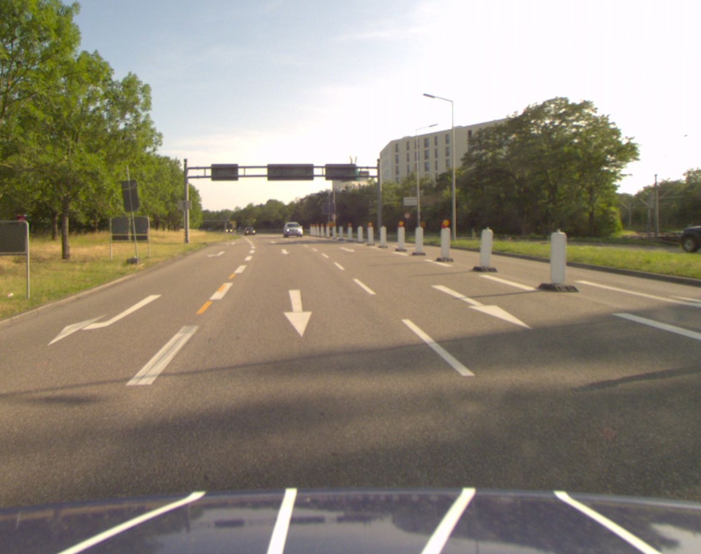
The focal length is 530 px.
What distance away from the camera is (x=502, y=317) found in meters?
9.16

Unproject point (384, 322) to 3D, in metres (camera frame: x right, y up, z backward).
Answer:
(0.50, -0.72, -8.77)

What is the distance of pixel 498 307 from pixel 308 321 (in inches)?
139

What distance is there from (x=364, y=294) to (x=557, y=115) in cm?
4318

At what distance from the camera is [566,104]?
168 feet

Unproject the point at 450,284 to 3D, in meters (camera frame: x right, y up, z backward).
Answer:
(2.43, -0.14, -13.59)

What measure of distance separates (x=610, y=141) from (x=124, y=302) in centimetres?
4461

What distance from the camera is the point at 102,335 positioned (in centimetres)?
807

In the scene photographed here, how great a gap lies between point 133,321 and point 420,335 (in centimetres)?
516

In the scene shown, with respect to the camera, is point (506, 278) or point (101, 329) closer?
point (101, 329)

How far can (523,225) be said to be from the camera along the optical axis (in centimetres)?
5521

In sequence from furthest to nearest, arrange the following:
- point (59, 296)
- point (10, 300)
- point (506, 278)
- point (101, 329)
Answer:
point (506, 278), point (59, 296), point (10, 300), point (101, 329)

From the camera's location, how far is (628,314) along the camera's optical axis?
9.30m

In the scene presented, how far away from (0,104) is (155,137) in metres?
8.22

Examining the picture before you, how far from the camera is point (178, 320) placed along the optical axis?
9.25m

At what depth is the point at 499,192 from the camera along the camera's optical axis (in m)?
56.4

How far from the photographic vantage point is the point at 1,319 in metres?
8.79

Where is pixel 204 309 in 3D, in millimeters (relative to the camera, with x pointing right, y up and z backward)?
(-2955, -642, -10329)

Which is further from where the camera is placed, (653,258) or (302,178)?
(302,178)

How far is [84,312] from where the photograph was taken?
10.3 meters

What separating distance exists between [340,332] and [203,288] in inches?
265

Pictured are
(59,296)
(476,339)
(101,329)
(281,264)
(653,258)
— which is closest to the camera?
(476,339)

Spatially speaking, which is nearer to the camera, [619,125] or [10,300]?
[10,300]
